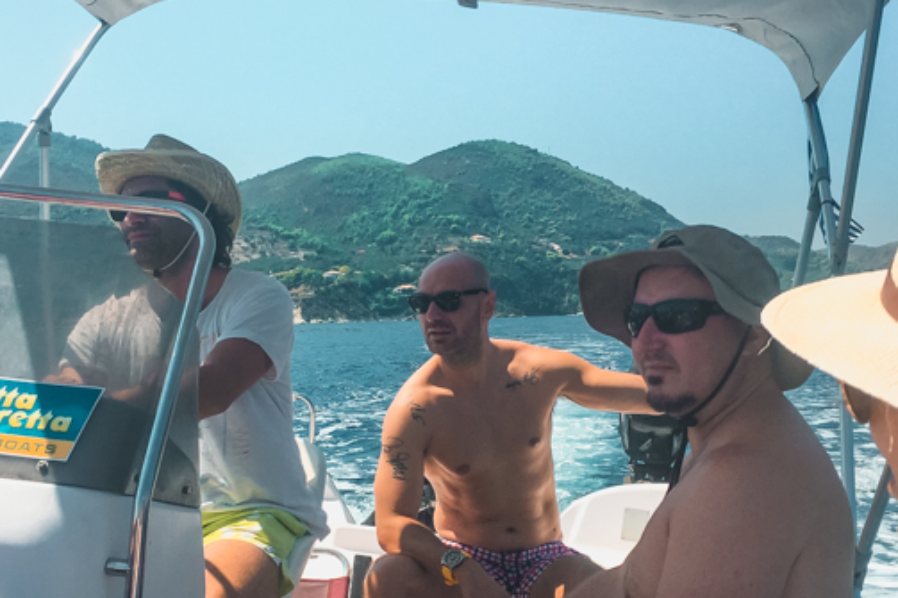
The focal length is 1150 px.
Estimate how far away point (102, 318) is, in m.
1.718
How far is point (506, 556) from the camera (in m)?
3.007
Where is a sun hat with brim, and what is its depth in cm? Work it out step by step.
Pixel: (711, 261)
Opposite edges: (584, 266), (773, 297)
Span in the image = √((773 − 584)² + (297 − 266)²) = 192 px
Real span ≈ 30.7 cm
Depth = focal length × real span ÷ span in the image = 1150 × 30.7 ÷ 192 = 183.9 cm
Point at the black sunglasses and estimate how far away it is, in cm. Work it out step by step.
Pixel: (672, 315)
Opposite edges: (623, 320), (723, 309)
Span in the image = √((723 − 623)² + (320 − 309)²) = 101 px
Real span ≈ 16.2 cm
Depth = focal length × real span ÷ span in the image = 1150 × 16.2 ÷ 101 = 184.5 cm
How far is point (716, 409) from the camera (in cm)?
174.7
